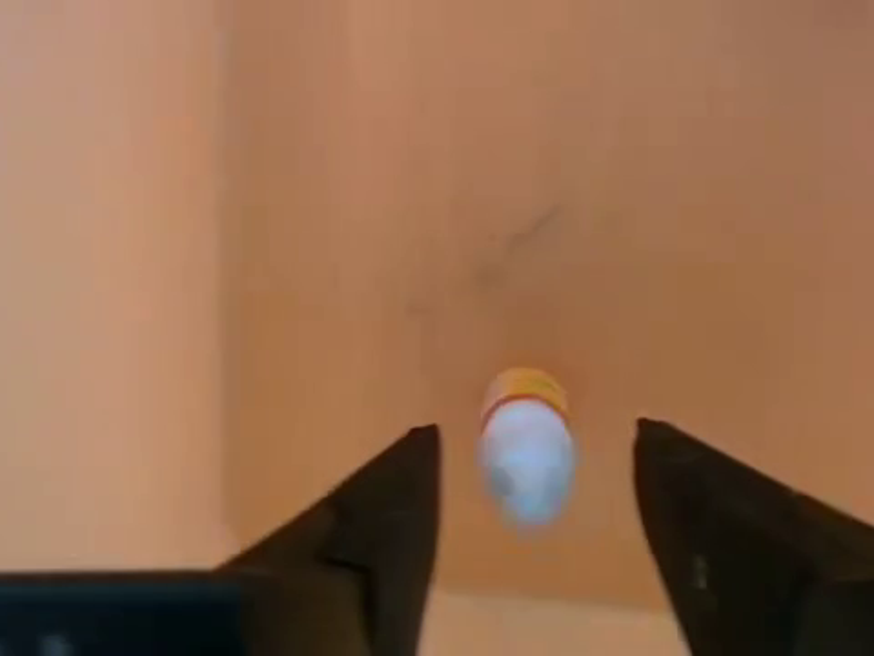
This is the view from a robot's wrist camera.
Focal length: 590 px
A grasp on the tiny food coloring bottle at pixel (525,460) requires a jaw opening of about 16 millimeters.
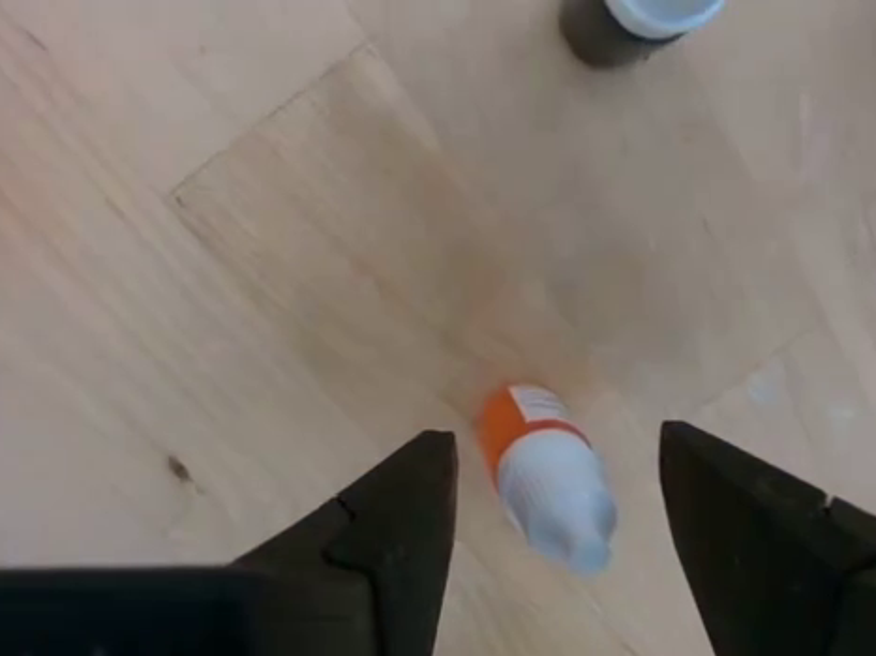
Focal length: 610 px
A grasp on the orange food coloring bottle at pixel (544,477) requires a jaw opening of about 17 millimeters.
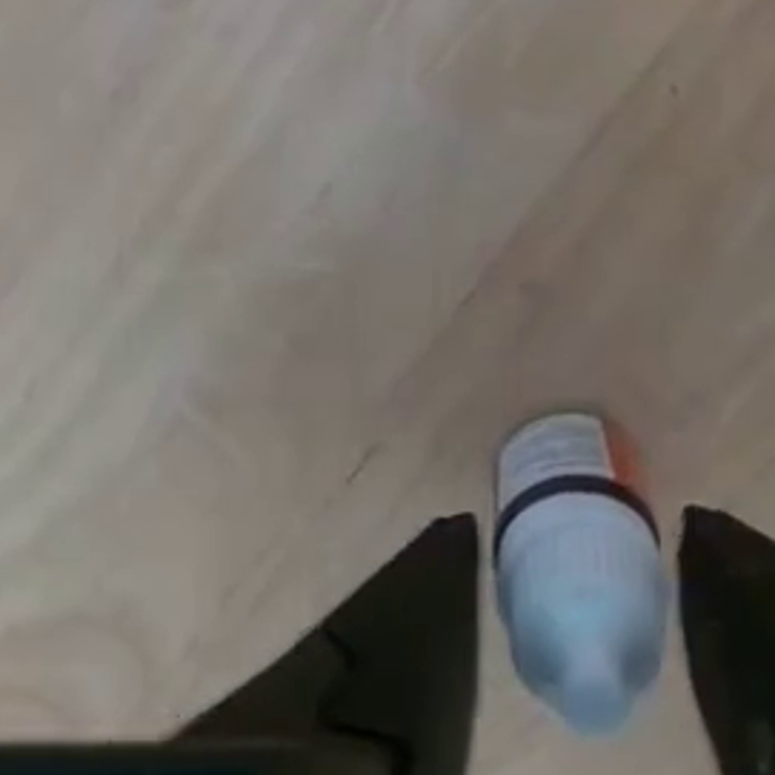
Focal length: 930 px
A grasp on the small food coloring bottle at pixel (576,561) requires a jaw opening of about 18 millimeters.
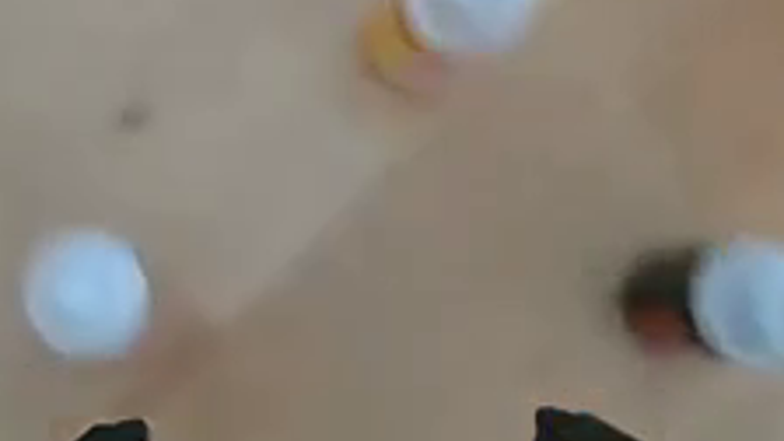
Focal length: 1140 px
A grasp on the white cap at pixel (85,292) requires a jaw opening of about 21 millimeters.
